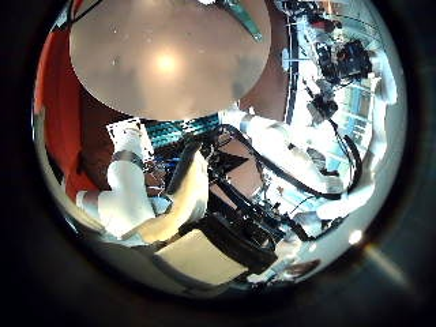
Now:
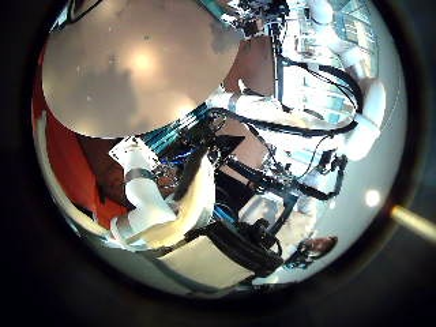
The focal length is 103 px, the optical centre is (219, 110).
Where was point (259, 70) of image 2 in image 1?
[271, 102]
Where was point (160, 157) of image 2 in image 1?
[156, 153]
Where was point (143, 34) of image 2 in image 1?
[186, 30]
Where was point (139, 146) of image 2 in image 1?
[140, 132]
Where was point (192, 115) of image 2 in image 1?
[202, 122]
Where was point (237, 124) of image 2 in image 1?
[237, 150]
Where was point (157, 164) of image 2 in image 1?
[150, 158]
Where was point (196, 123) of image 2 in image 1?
[203, 132]
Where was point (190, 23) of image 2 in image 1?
[227, 37]
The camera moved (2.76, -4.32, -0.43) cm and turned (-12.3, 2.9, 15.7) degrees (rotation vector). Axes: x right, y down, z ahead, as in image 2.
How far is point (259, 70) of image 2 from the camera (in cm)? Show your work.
In image 1: (271, 102)
Lens distortion: small
Without the rotation = (271, 102) rotated by (12.3, -2.9, -15.7) degrees = (260, 66)
Disparity in y = 66 - 70 = -4 px, too small to triangulate
Estimated depth: about 209.3 cm
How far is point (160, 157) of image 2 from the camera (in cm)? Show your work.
In image 1: (156, 153)
Lens distortion: too large to triangulate
Estimated depth: about 38.7 cm
